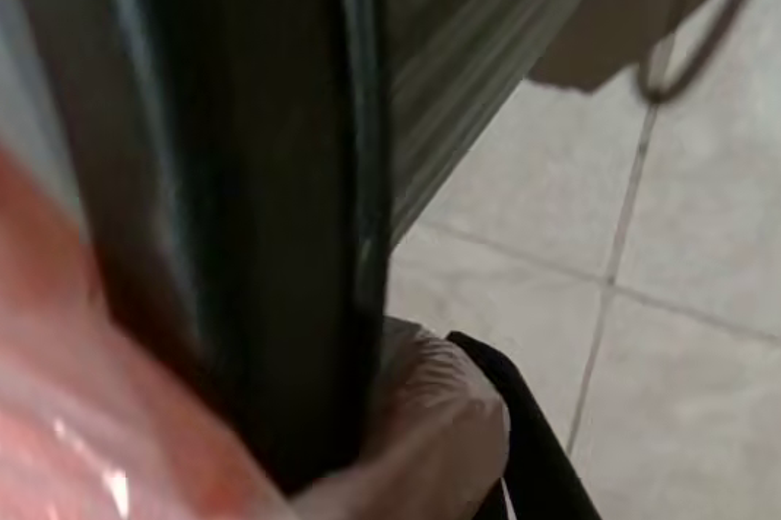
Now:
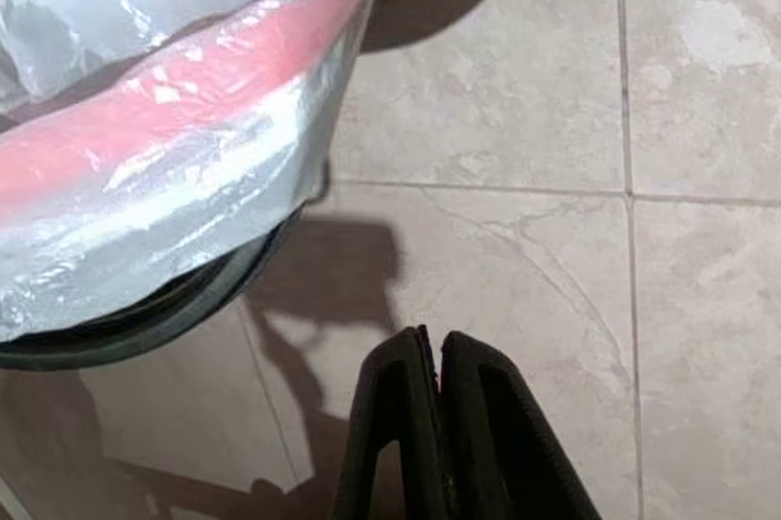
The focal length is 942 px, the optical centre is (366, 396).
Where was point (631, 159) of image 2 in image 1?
[626, 239]
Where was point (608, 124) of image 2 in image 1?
[606, 184]
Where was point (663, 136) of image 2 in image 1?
[679, 221]
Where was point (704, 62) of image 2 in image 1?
[770, 138]
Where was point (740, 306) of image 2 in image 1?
[717, 453]
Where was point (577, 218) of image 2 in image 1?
[531, 291]
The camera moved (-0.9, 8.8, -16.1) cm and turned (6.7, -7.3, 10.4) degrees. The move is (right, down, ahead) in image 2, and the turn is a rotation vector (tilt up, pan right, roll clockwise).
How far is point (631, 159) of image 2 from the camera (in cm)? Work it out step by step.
Match in image 1: (626, 239)
Lens distortion: small
Without the rotation = (626, 239) rotated by (-6.7, 7.3, -10.4) degrees = (731, 289)
Disparity in y = 289 - 159 = 130 px
Pixels from centre = 289 - 396 = -107 px
Depth = (focal length * move down - pixels from centre * move ahead) / disparity = (942 * 8.8 - (-107) * (-16.1)) / 130 = (8289.6 - 1722.7) / 130 = 6566.9 / 130 = 50.5 cm
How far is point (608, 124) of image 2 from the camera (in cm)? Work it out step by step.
Match in image 1: (606, 184)
Lens distortion: small
Without the rotation = (606, 184) rotated by (-6.7, 7.3, -10.4) degrees = (698, 240)
Disparity in y = 240 - 124 = 116 px
Pixels from centre = 240 - 396 = -156 px
Depth = (focal length * move down - pixels from centre * move ahead) / disparity = (942 * 8.8 - (-156) * (-16.1)) / 116 = (8289.6 - 2511.6) / 116 = 5778 / 116 = 49.8 cm
